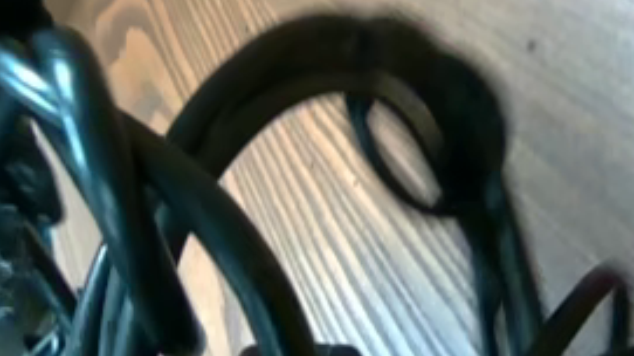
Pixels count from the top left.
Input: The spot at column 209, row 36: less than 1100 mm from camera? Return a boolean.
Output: True
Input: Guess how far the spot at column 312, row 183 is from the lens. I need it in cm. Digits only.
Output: 36.1
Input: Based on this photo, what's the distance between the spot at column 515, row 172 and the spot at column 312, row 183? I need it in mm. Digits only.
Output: 120
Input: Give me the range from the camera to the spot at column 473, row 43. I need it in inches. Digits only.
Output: 11.7
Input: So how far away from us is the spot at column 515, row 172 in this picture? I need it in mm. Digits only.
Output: 264
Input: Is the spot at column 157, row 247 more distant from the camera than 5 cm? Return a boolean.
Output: True
